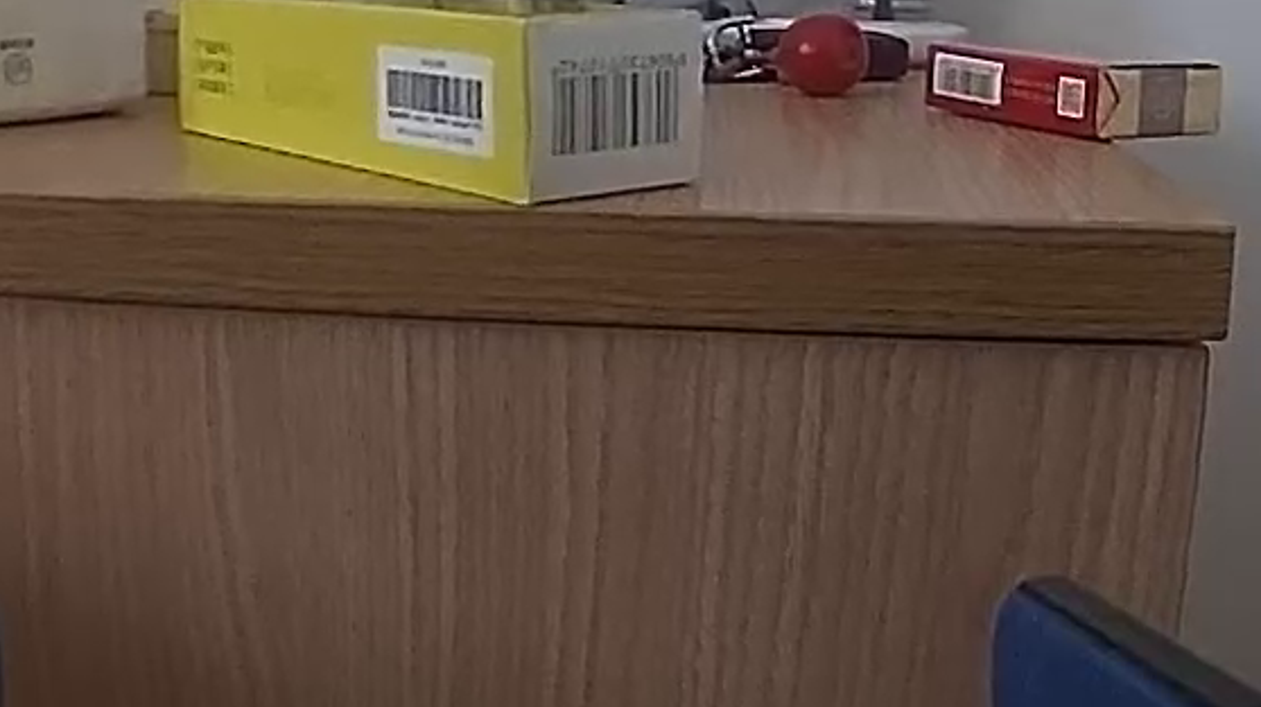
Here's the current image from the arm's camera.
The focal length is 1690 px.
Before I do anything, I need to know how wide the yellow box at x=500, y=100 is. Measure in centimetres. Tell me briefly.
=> Maybe 4.0 centimeters.
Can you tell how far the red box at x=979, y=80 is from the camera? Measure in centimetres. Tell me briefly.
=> 50.7 centimeters or so.
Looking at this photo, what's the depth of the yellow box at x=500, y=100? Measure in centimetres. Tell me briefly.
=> Maybe 35.6 centimeters.
